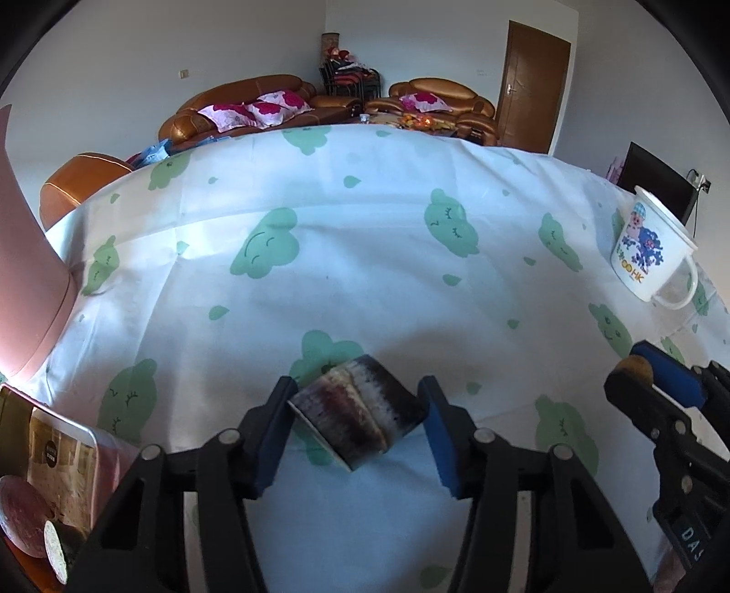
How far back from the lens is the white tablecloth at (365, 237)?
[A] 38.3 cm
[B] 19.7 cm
[B]
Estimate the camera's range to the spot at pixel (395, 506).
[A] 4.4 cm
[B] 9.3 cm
[B]
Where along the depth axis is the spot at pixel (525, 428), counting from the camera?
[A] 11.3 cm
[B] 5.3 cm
[A]
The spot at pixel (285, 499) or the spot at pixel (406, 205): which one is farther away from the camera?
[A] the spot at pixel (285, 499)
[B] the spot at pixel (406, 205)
[B]
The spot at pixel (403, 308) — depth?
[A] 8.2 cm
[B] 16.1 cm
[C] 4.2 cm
[B]
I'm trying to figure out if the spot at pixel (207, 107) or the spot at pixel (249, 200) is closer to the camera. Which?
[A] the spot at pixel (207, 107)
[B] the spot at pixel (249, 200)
[B]
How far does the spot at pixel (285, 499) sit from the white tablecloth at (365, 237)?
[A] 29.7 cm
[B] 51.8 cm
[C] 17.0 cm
[C]
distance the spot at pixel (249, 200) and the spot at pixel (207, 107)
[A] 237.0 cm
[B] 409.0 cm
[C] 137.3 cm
[A]
